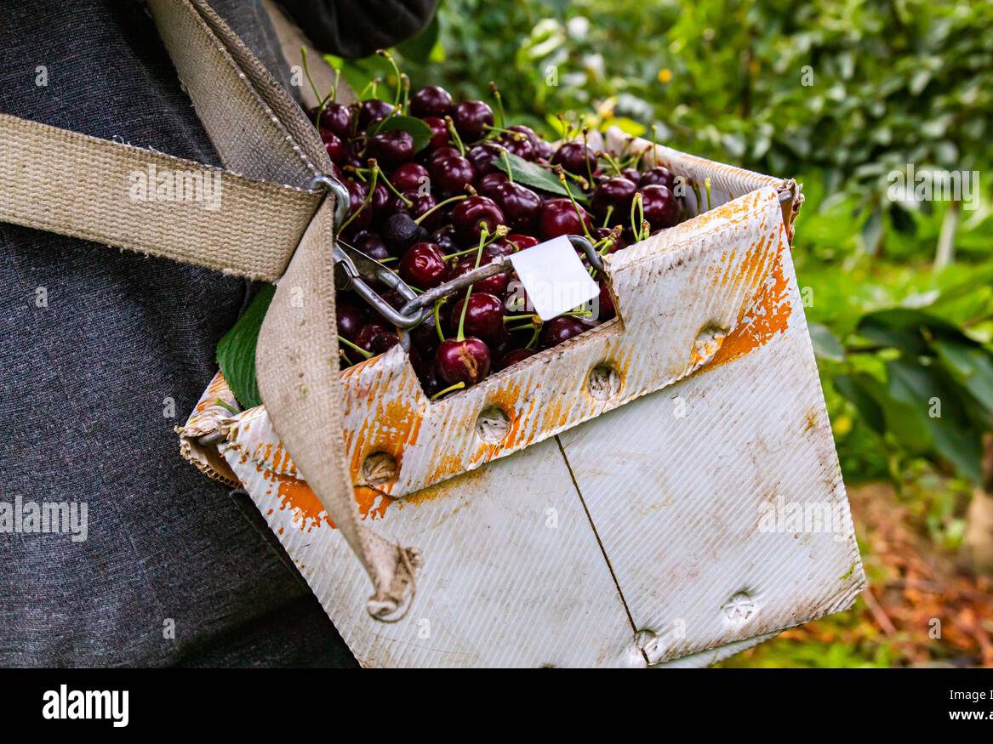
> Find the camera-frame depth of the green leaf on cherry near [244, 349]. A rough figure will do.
Depth: 0.74 meters.
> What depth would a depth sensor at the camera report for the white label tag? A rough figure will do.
Looks like 0.70 meters.
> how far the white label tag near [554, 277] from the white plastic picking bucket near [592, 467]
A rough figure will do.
Roughly 0.10 meters.
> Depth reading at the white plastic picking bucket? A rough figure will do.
Its depth is about 0.72 meters.
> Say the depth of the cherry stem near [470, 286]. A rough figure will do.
0.72 meters or so.
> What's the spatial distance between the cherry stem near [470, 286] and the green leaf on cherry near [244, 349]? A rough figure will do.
Straight line: 0.12 meters.
